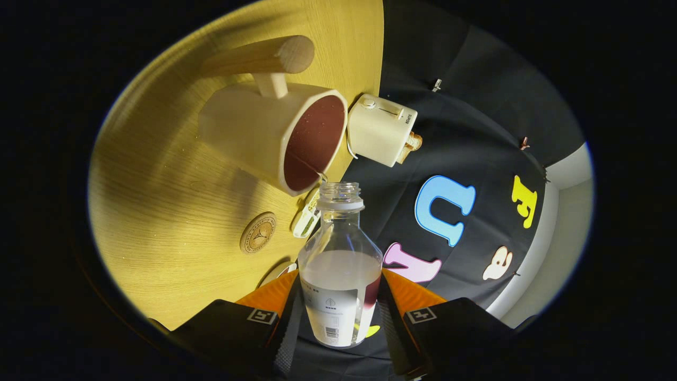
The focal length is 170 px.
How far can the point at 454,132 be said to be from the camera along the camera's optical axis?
0.80 metres

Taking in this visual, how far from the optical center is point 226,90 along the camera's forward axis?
8.1 centimetres

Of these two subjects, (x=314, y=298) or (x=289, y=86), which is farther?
(x=314, y=298)

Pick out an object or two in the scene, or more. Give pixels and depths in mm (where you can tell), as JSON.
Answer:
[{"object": "round wooden coaster", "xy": [258, 232], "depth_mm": 233}, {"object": "cream toaster", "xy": [381, 129], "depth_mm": 393}, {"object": "wooden table", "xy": [169, 222]}, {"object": "clear plastic bottle", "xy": [340, 265]}, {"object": "wooden handle", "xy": [262, 57]}, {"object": "cream cup", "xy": [264, 135], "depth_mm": 67}]

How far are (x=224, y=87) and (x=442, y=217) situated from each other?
0.86m

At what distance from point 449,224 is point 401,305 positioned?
78.0cm

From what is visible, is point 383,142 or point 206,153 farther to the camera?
point 383,142

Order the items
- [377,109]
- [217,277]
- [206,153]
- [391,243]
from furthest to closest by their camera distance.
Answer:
[391,243], [377,109], [217,277], [206,153]

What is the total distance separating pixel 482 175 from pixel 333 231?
3.306 feet

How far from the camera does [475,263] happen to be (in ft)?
2.00

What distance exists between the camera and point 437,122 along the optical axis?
0.82 meters

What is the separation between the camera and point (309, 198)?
0.38 metres

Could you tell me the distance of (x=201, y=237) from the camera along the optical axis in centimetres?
13.3

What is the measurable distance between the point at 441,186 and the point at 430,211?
155 millimetres

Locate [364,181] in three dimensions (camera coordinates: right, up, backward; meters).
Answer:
(0.117, 0.047, -0.772)

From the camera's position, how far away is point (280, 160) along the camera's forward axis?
0.07 metres

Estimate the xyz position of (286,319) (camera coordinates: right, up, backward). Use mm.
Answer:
(-29, -78, -65)

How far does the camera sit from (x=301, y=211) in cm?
36.7
